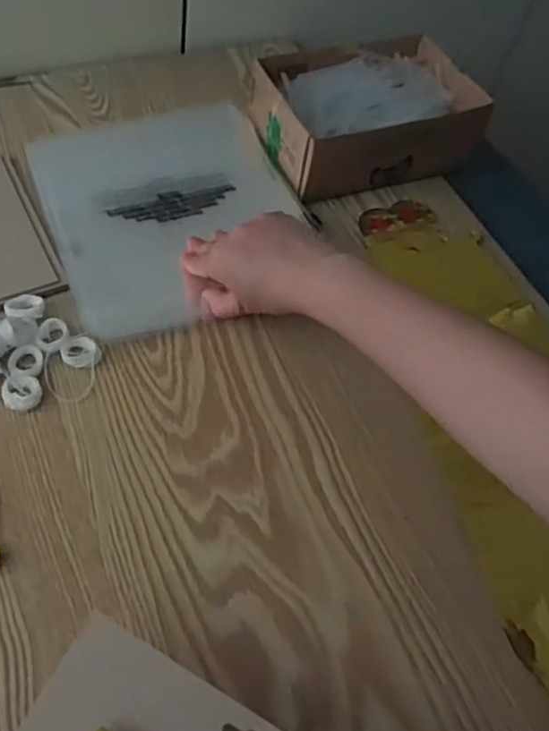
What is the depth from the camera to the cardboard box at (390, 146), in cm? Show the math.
Opposite edges: (261, 140), (489, 95)
Real size across the view ≈ 21.6 cm
Size in pixels = sqrt((489 - 261)^2 + (140 - 95)^2) = 232 px
Focal length ≈ 670 px
Depth = focal length * real size / size in pixels = 670 * 21.6 / 232 = 62.4 cm
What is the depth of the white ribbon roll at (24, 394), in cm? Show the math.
Opposite edges: (0, 391), (42, 391)
Real size across the view ≈ 2.9 cm
Size in pixels = 42 - 0 = 42 px
Depth = focal length * real size / size in pixels = 670 * 2.9 / 42 = 46.3 cm
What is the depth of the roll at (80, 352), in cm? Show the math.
Opposite edges: (59, 352), (101, 352)
Real size across the view ≈ 3.1 cm
Size in pixels = 101 - 59 = 42 px
Depth = focal length * real size / size in pixels = 670 * 3.1 / 42 = 49.5 cm
